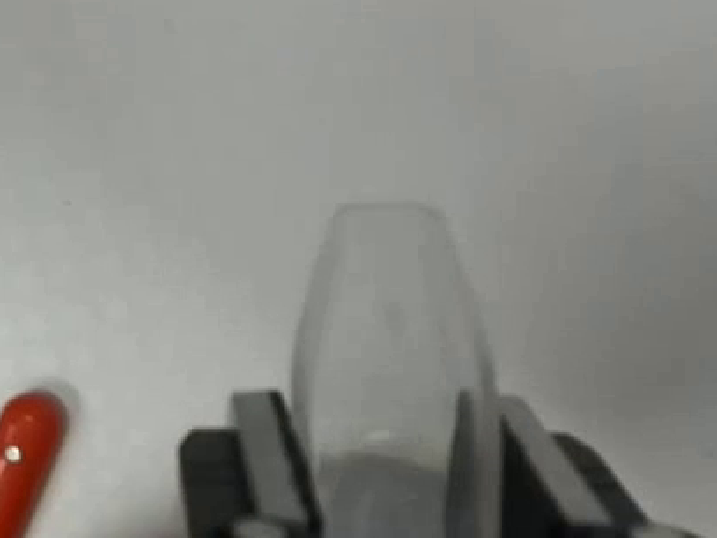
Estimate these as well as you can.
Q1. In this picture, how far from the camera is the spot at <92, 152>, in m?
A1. The camera is 0.348 m from the spot at <92, 152>.

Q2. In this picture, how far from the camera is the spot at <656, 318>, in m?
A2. The camera is 0.343 m from the spot at <656, 318>.

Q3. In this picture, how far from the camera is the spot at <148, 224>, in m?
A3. The camera is 0.349 m from the spot at <148, 224>.

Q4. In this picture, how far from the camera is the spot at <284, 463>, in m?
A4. The camera is 0.147 m from the spot at <284, 463>.

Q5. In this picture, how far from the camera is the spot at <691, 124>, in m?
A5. The camera is 0.338 m from the spot at <691, 124>.

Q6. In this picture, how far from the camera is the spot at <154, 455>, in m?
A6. The camera is 0.354 m from the spot at <154, 455>.

